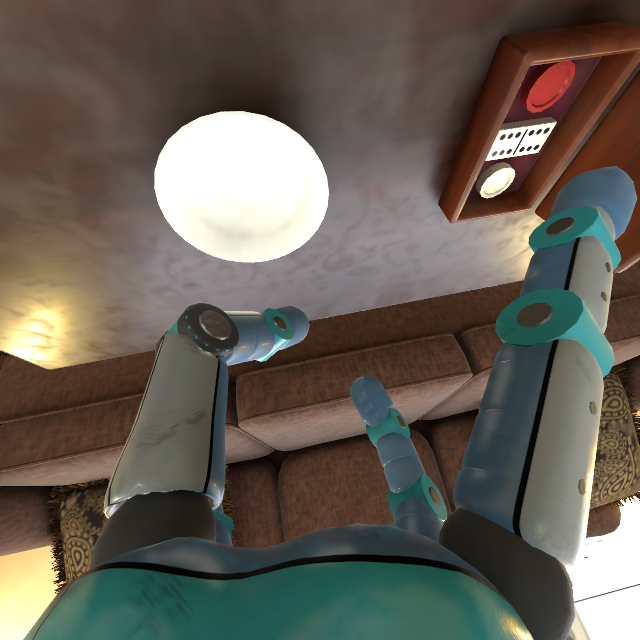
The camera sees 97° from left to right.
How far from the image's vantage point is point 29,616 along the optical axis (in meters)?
1.240

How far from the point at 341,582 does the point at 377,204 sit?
285 mm

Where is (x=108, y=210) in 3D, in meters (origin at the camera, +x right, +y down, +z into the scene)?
(-0.168, -0.087, 0.224)

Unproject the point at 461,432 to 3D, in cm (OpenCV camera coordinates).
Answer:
(56.7, 45.1, 113.1)

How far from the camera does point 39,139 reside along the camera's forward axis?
177 mm

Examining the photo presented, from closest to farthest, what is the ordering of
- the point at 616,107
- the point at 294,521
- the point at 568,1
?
the point at 568,1 → the point at 616,107 → the point at 294,521

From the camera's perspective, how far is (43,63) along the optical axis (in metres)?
0.150

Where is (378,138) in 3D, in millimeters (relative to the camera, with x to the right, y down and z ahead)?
(45, -140, 218)

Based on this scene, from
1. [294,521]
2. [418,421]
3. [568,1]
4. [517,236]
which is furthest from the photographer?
[418,421]

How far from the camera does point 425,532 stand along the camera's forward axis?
0.280ft

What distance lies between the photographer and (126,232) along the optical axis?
0.244 meters

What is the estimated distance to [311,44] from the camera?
164 millimetres

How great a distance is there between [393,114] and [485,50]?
0.064 m

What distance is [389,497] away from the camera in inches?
4.12

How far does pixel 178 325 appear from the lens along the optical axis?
0.216 feet

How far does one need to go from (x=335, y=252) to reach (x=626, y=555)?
6.657 ft

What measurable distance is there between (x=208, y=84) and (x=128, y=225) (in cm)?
13.2

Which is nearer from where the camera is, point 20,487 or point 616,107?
point 616,107

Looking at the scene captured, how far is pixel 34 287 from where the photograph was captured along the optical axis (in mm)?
275

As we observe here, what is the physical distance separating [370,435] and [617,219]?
0.337 feet

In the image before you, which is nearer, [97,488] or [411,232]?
[411,232]

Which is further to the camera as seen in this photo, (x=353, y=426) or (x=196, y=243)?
(x=353, y=426)

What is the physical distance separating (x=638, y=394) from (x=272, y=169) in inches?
54.43
